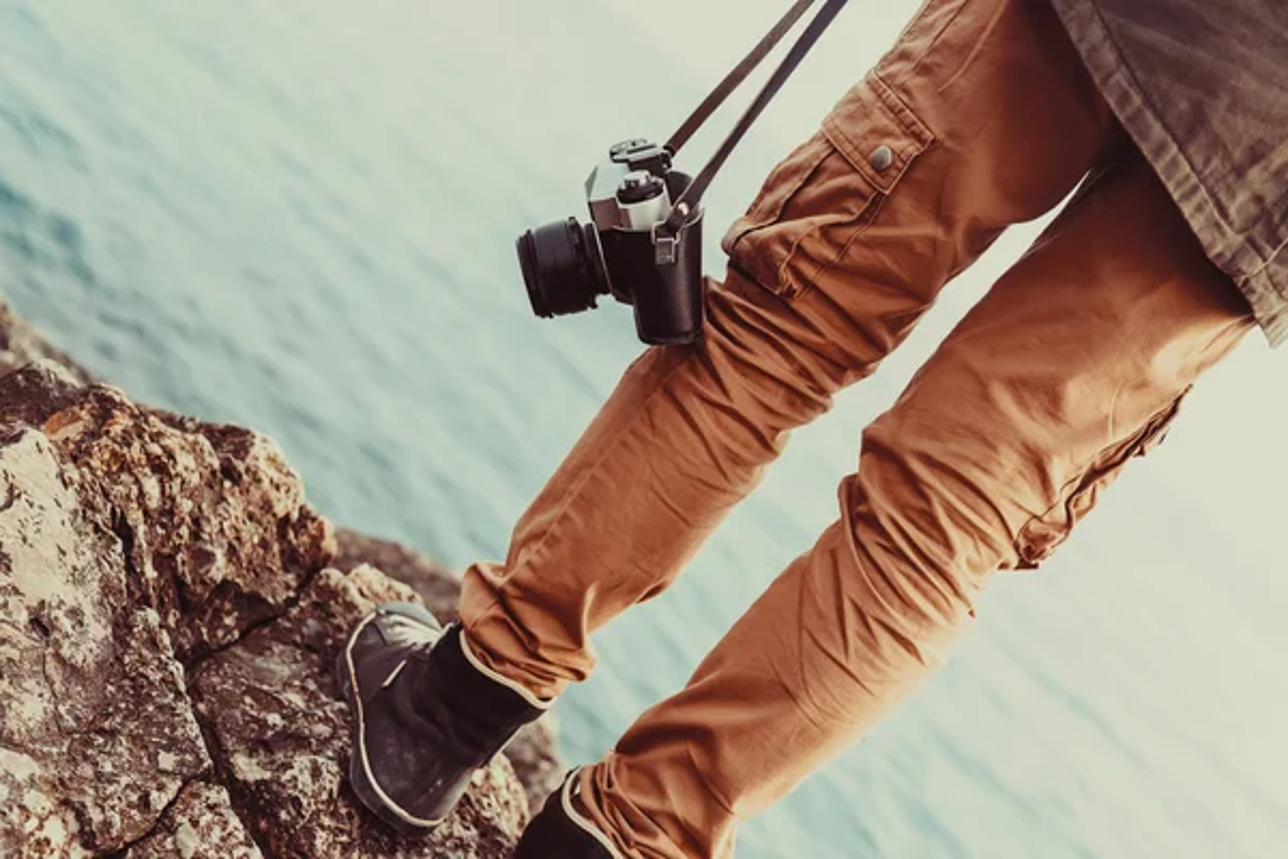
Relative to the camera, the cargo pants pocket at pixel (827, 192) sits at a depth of 1.4 m.
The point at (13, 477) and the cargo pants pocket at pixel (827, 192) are 0.7 m apart.
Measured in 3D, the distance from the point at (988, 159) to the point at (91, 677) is 0.8 m.
